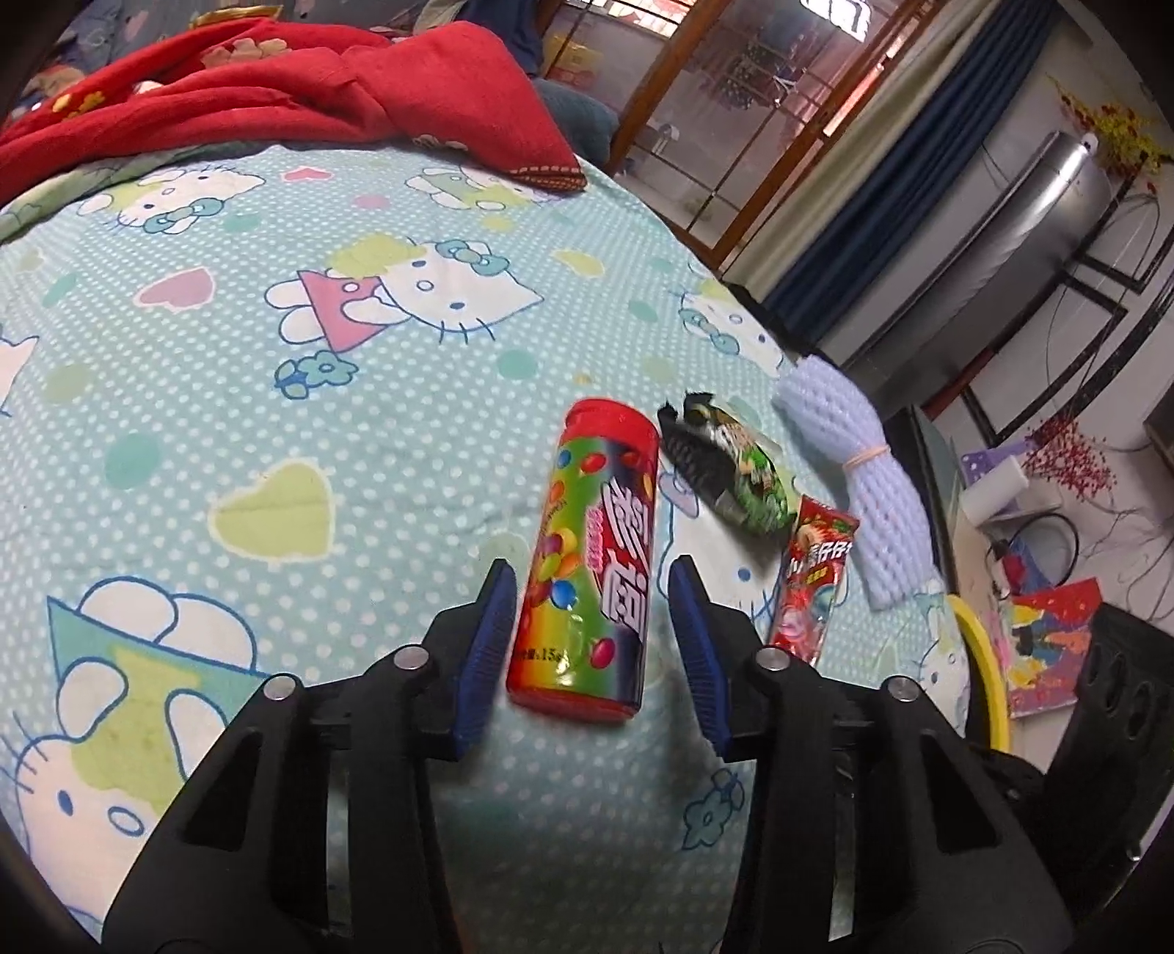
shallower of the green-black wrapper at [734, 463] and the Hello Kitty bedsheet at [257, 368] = The Hello Kitty bedsheet.
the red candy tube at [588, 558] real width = 30 millimetres.
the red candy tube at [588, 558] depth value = 108 millimetres.
